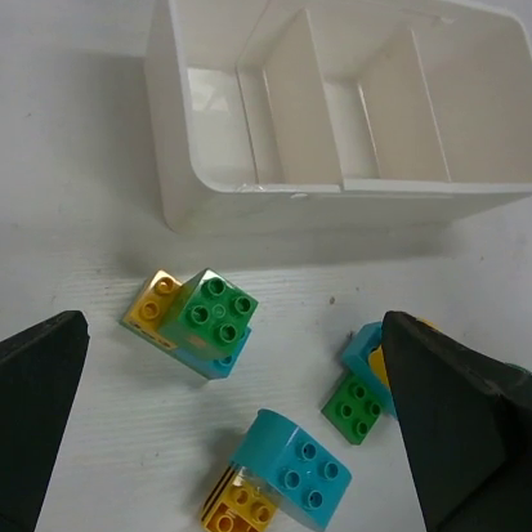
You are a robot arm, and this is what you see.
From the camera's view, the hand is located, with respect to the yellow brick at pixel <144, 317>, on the right.
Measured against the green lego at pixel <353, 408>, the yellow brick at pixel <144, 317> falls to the left in the image.
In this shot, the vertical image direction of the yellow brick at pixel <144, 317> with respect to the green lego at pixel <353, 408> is up.
